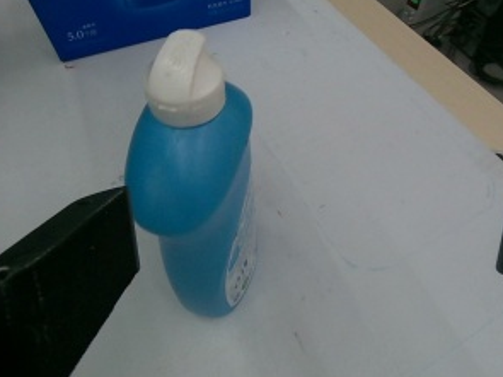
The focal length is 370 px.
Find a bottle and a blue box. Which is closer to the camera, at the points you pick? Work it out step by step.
Bottle: at (188, 156), depth ~ 15.1 cm
Blue box: at (103, 11), depth ~ 41.3 cm
Compare the depths: 15.1 < 41.3
Closer: bottle
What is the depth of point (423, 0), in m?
1.602
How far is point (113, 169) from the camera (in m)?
0.350
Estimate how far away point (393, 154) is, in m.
0.371
